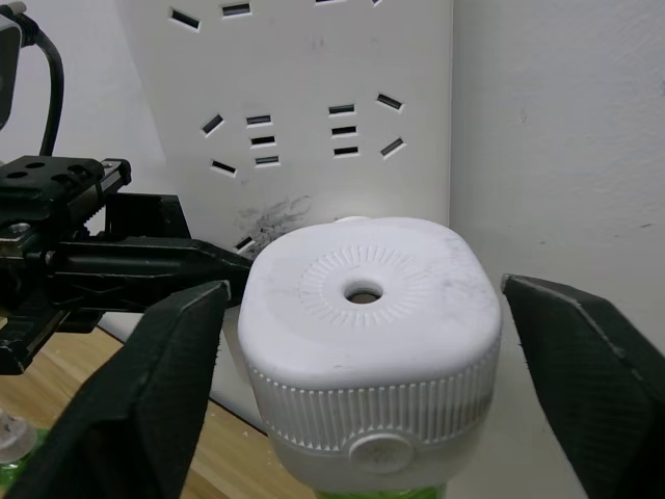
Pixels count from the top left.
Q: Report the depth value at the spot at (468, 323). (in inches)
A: 3.4
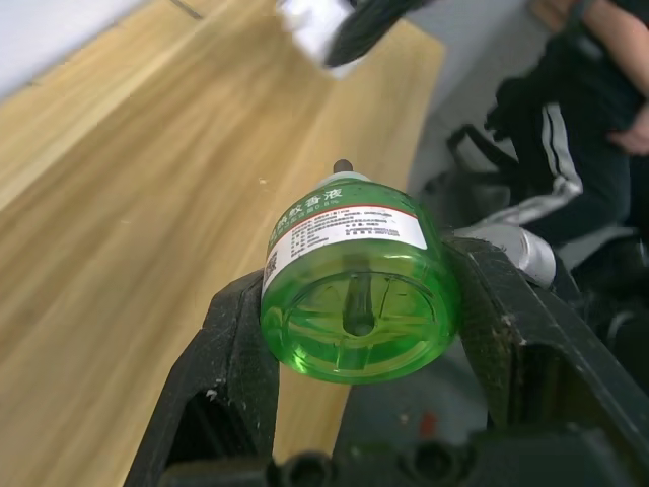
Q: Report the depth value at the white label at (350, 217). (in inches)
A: 3.3
